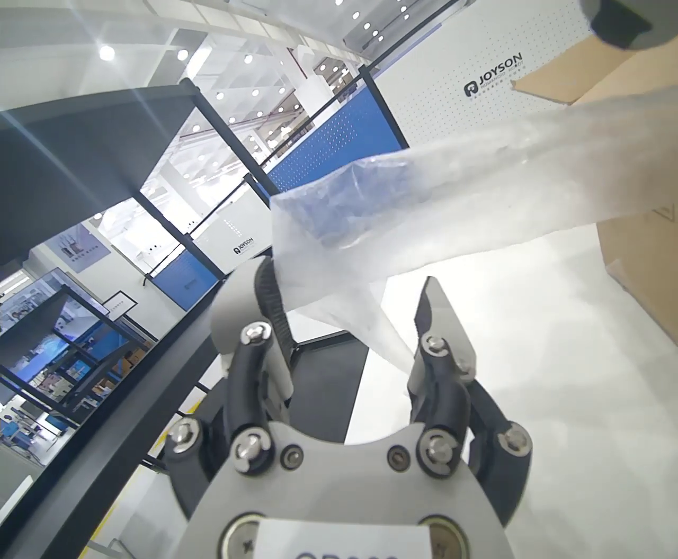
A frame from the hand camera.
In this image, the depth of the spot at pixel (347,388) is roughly 60.3 cm.
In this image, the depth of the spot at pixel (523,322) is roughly 24.7 cm.
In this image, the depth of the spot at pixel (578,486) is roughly 13.9 cm.
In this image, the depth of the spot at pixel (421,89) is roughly 180.8 cm.
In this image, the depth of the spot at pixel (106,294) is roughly 326.0 cm.
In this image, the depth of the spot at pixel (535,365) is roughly 21.0 cm.
